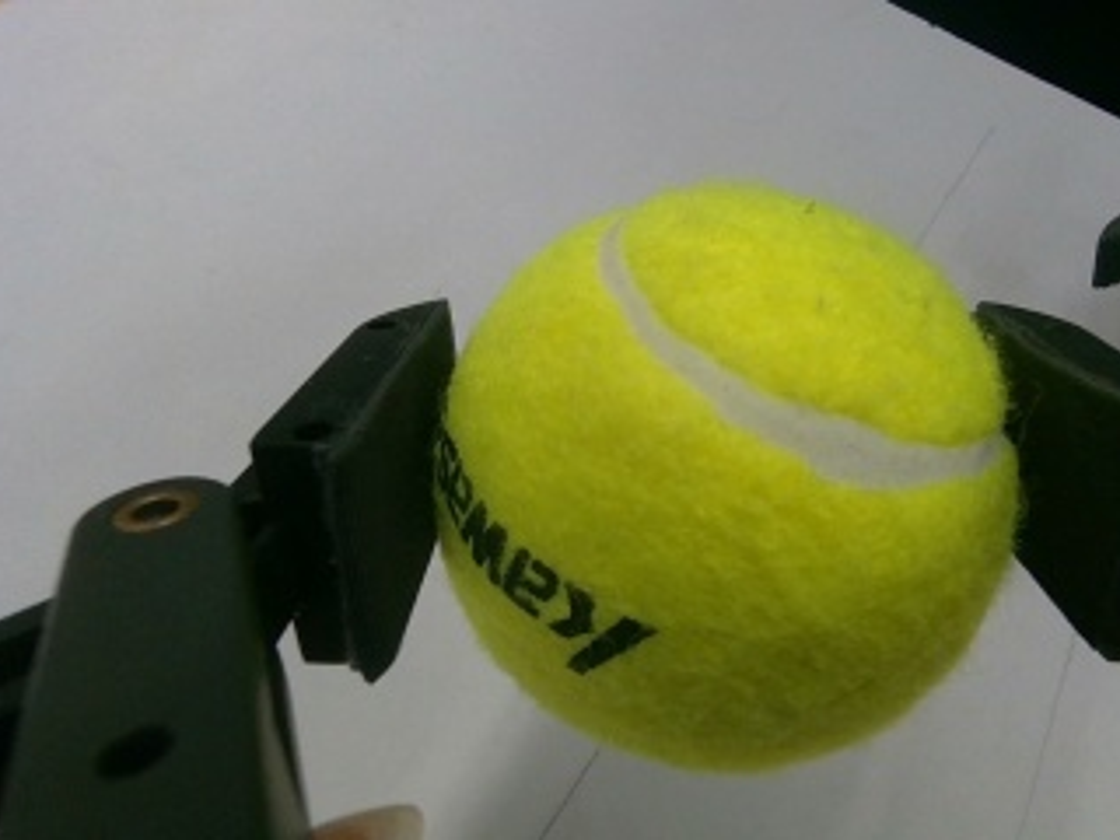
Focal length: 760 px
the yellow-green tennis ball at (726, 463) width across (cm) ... 6
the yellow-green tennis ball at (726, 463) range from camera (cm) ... 7
